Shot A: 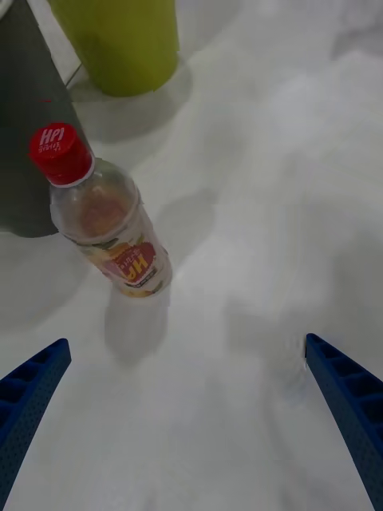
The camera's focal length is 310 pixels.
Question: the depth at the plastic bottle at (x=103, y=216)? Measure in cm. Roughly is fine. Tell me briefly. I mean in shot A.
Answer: The depth of the plastic bottle at (x=103, y=216) is 22 centimeters.

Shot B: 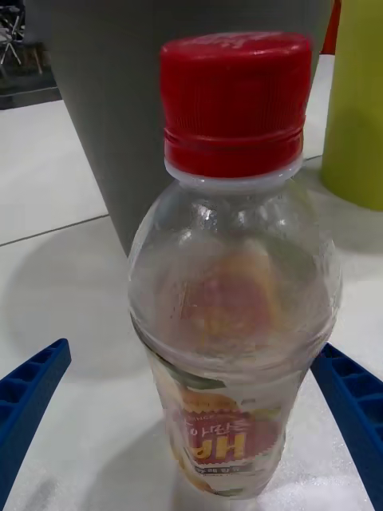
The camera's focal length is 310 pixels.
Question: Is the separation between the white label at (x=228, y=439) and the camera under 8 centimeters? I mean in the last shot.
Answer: No

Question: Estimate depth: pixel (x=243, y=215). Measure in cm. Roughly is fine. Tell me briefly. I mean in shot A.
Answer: From the lens, pixel (x=243, y=215) is about 39 centimeters away.

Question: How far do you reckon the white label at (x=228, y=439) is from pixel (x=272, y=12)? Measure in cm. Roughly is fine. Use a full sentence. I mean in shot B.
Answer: Going straight from the white label at (x=228, y=439) to pixel (x=272, y=12) covers 19 centimeters.

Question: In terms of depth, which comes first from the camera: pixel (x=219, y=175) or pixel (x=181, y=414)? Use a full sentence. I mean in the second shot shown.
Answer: Between pixel (x=219, y=175) and pixel (x=181, y=414), the lens is nearest to pixel (x=219, y=175).

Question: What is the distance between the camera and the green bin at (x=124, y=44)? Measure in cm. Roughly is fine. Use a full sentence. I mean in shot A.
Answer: From where the picture was taken, the green bin at (x=124, y=44) is about 42 centimeters away.

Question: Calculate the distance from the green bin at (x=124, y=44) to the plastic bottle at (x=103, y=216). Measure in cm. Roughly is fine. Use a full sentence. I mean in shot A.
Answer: The 3D distance between the green bin at (x=124, y=44) and the plastic bottle at (x=103, y=216) comes to 34 centimeters.

